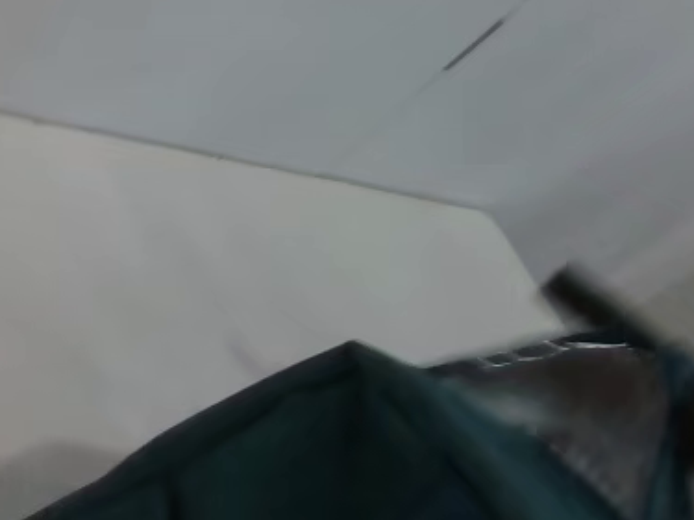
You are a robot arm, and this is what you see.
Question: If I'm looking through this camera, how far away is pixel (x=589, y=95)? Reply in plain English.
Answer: It's 78.9 cm away.

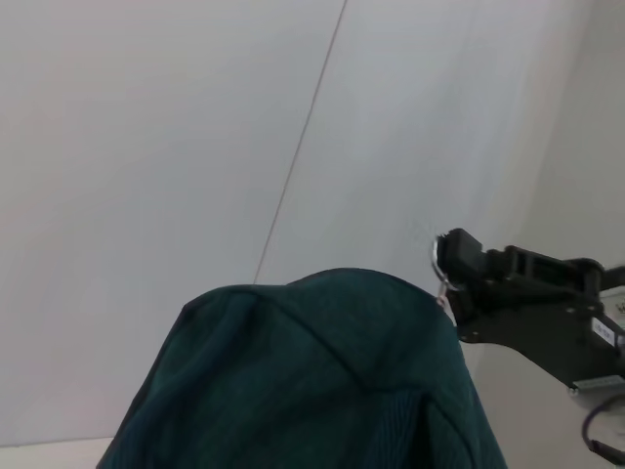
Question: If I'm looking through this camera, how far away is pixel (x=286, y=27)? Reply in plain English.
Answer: It's 58.4 cm away.

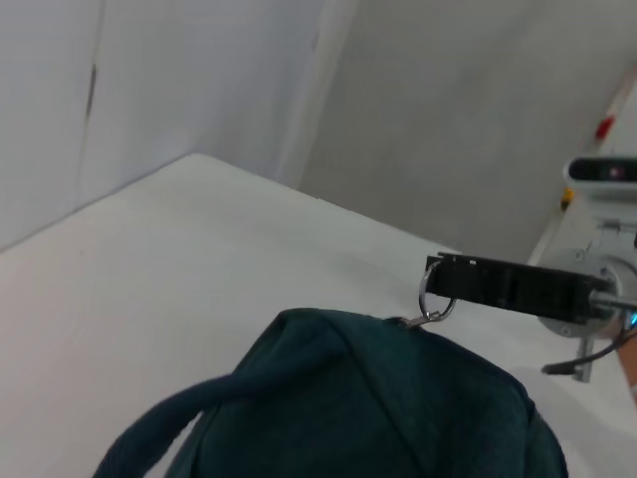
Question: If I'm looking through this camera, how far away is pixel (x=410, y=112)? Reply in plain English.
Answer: It's 141.5 cm away.

